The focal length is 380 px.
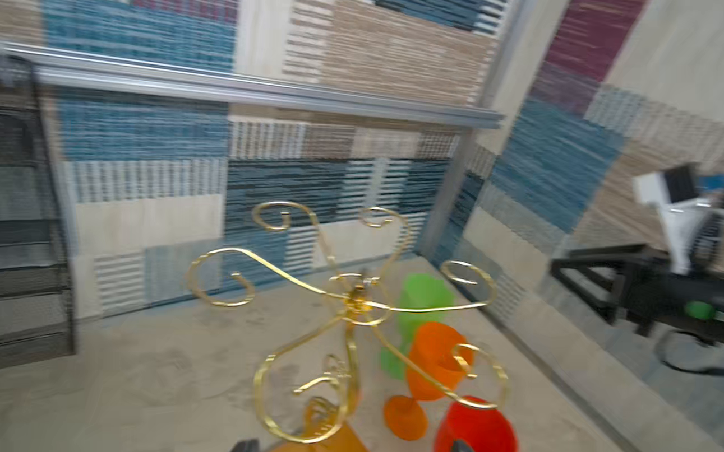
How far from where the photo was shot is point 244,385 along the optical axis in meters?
0.569

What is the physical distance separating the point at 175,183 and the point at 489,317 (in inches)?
29.73

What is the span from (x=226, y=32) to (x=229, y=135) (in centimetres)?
14.1

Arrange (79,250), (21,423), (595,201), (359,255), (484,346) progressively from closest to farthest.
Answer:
(21,423) → (79,250) → (595,201) → (484,346) → (359,255)

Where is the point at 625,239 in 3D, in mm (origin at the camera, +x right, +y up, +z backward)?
(469, -24, -689)

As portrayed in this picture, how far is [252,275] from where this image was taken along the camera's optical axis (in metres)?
0.769

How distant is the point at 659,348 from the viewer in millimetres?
660

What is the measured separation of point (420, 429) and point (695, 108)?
0.627m

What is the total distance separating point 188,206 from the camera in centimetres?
62.3

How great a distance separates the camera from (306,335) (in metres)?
0.678

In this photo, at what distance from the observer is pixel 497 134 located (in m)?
0.875

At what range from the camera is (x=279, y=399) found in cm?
56.6

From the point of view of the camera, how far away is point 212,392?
54.5 centimetres

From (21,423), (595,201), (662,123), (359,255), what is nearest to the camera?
(21,423)

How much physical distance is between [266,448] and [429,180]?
2.165 feet

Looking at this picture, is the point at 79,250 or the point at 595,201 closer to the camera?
the point at 79,250

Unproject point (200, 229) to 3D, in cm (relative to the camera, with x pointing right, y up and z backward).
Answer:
(-28.5, -0.8, -65.4)

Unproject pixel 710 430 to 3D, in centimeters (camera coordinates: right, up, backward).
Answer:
(56.5, -31.3, -61.5)

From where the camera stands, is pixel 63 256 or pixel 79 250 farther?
pixel 79 250

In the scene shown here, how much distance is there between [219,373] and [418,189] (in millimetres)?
595

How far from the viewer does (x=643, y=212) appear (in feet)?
2.176

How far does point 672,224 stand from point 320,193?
22.18 inches

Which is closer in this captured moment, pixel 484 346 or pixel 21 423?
pixel 21 423
